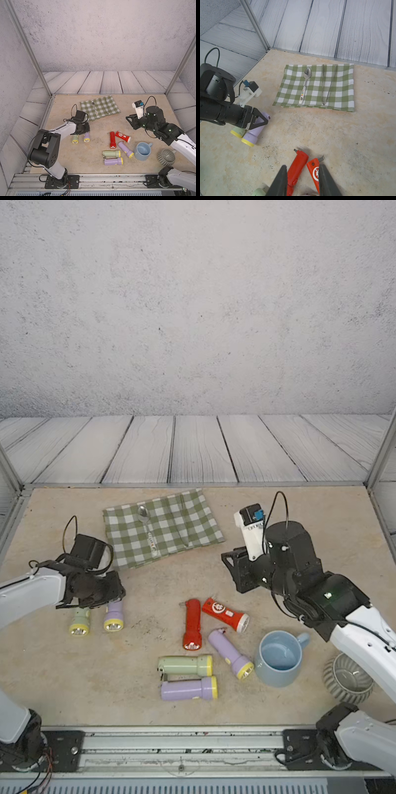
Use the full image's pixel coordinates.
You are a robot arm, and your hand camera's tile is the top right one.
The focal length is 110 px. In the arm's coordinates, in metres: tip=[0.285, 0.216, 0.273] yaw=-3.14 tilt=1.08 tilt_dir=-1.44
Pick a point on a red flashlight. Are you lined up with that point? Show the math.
Red flashlight: at (299, 162)
Going straight down, the gripper lands at: (326, 179)
Offset right in the image ≈ -0.071 m
Offset up in the image ≈ 0.037 m
Image right, in the arm's axes = (cos(yaw), sin(yaw)) = (cos(-3.14), sin(-3.14)) = (-1.000, -0.002)
Image up, in the arm's axes = (-sin(yaw), cos(yaw)) = (0.002, -1.000)
Move = offset right × image right + offset up × image up = -0.071 × (-1.000, -0.002) + 0.037 × (0.002, -1.000) = (0.071, -0.037) m
Goal = tip + move = (0.285, 0.216) + (0.071, -0.037) = (0.356, 0.179) m
Length of the move = √(0.071² + (-0.037)²) = 0.080 m
Lined up (within 0.02 m)? 0.080 ≥ 0.02, so no
